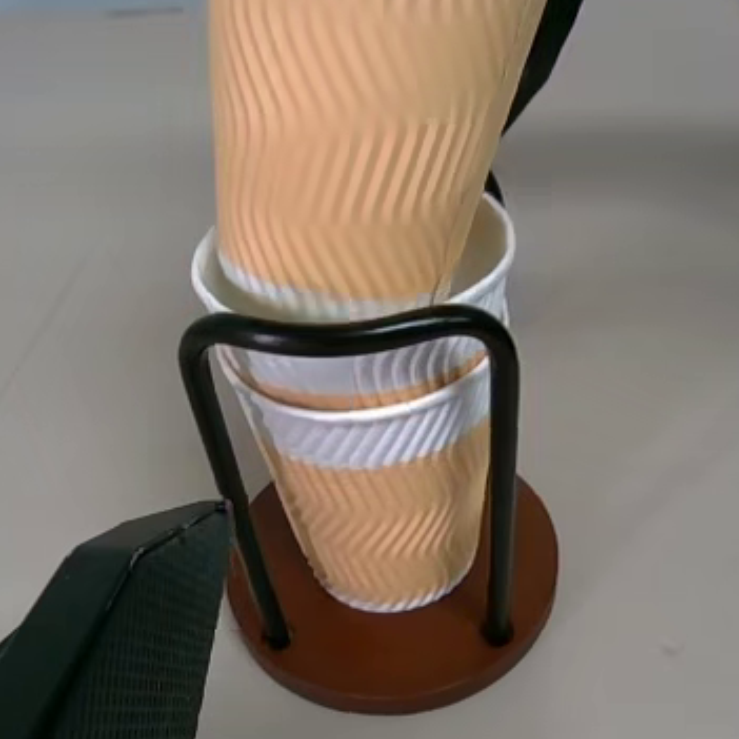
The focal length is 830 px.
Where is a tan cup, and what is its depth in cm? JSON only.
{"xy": [363, 70], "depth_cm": 13.3}
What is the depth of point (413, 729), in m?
0.233
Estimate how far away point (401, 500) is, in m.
0.203
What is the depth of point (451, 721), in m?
0.234
